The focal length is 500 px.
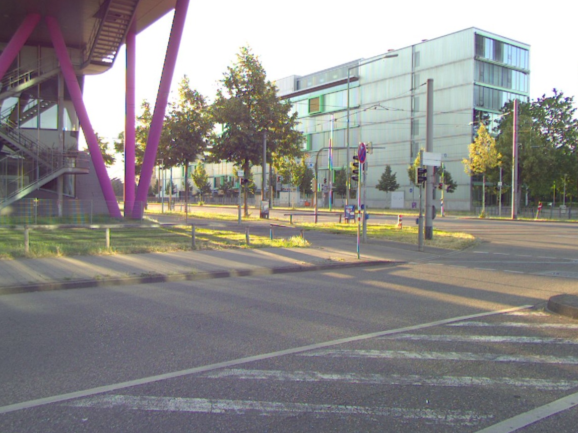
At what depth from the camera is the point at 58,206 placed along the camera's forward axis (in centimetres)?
3083

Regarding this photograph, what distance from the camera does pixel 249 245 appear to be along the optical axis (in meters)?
15.5

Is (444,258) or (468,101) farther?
(468,101)

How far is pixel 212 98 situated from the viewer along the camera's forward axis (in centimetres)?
3985

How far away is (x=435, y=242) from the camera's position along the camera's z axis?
19.9 m

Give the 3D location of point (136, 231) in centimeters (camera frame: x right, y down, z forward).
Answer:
(-632, 62, 1986)

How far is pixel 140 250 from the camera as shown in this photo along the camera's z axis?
509 inches

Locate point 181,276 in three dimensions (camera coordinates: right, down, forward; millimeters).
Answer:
(-2243, 1205, 10094)

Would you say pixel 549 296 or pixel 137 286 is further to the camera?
pixel 137 286

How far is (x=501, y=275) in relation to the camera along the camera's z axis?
11.5m

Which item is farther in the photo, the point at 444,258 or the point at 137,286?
the point at 444,258

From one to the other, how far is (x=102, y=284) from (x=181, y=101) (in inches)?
1619

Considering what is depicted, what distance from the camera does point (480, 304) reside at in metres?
8.02

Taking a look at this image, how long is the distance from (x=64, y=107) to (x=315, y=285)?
30598mm

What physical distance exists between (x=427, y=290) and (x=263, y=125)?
3112cm

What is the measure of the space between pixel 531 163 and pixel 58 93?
54.6 meters

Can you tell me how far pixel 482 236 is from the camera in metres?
22.6

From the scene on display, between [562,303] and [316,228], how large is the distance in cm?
1742

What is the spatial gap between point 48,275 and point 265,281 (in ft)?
13.6

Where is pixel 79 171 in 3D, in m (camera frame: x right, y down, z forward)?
(-16.10, -3.29, 36.24)

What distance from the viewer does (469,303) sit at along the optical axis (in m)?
8.12

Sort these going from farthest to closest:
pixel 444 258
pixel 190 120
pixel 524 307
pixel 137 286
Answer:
pixel 190 120
pixel 444 258
pixel 137 286
pixel 524 307

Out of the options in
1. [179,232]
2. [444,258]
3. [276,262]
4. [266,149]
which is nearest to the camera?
[276,262]
